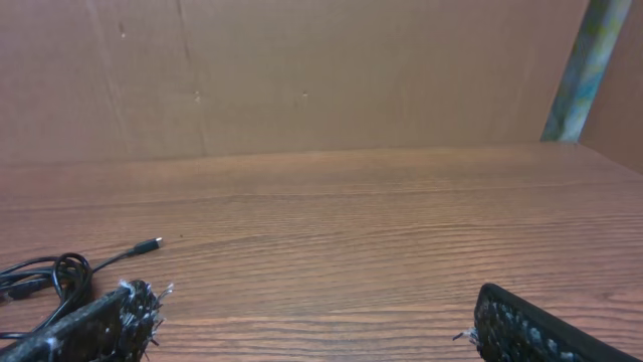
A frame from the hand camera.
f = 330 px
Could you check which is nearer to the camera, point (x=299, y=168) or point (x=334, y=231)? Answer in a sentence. In the comparison between point (x=299, y=168) and point (x=334, y=231), the closer to the camera is point (x=334, y=231).
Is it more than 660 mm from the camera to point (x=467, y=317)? no
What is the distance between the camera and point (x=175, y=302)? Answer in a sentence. In this image, the depth of point (x=175, y=302) is roughly 321 mm.
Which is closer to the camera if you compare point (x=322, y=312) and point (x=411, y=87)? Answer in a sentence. Of the two, point (x=322, y=312) and point (x=411, y=87), the one nearest the camera is point (x=322, y=312).
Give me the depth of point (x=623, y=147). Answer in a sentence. The image puts point (x=623, y=147) at a depth of 552 mm.
